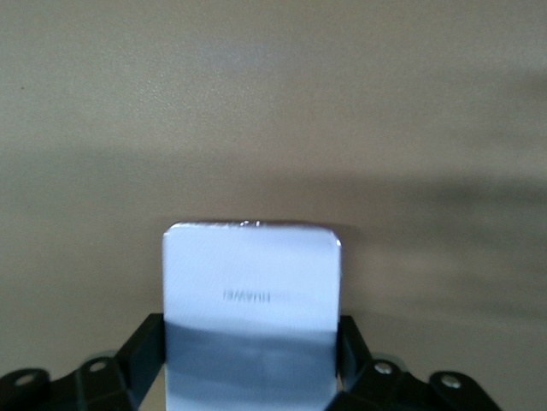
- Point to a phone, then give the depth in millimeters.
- column 249, row 295, 131 mm
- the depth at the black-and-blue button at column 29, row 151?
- Black-and-blue button not visible
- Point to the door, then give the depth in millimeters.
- Not visible
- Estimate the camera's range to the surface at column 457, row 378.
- Approx. 99 mm
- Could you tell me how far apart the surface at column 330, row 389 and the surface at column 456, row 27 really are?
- Approx. 151 mm
